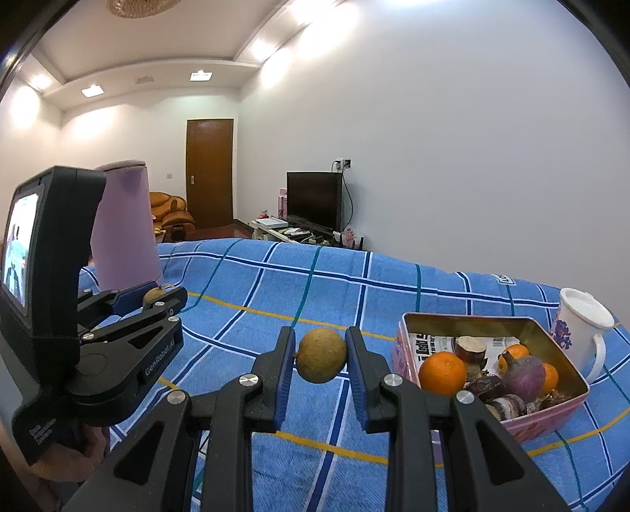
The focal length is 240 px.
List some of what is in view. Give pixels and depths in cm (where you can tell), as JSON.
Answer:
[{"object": "white mug", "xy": [582, 334]}, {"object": "pink tin", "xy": [567, 409]}, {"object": "yellow-green round fruit", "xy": [322, 355], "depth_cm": 10.5}]

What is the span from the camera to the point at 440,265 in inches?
49.76

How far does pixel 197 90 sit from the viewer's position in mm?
3091

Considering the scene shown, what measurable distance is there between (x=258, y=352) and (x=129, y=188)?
31.9 centimetres

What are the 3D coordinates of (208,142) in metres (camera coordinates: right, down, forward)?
(-1.988, -2.343, 3.614)

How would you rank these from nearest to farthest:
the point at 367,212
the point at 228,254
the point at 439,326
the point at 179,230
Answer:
1. the point at 439,326
2. the point at 228,254
3. the point at 367,212
4. the point at 179,230

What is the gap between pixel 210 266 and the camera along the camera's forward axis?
383mm

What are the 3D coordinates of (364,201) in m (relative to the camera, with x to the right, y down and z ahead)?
(0.335, -0.505, 1.684)

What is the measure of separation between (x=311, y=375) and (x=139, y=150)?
15.392 ft

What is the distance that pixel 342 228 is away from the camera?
1861 millimetres

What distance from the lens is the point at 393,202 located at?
1.471 metres

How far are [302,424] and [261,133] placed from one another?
353.2 centimetres

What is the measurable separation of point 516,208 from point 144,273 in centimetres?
135.7

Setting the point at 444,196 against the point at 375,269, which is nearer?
the point at 375,269

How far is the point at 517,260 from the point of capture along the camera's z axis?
864 mm

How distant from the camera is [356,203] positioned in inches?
68.96

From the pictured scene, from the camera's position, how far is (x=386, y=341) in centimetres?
27.3

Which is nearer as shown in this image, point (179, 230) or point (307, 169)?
point (307, 169)
